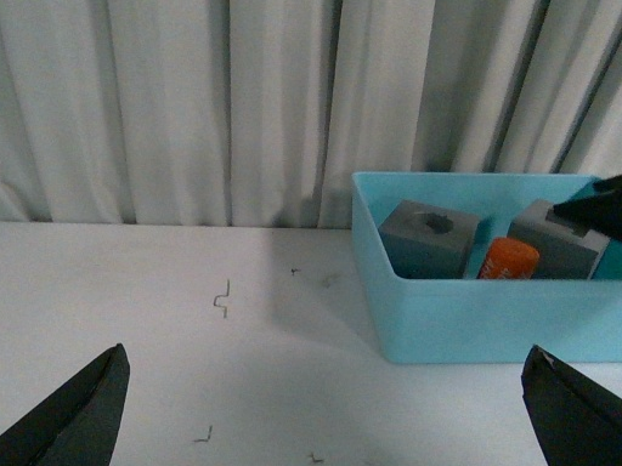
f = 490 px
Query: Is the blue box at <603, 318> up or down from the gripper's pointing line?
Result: down
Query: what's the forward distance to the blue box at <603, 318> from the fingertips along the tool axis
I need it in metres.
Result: approx. 0.257 metres
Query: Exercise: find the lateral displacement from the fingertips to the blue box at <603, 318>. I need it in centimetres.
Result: 28.2 centimetres right
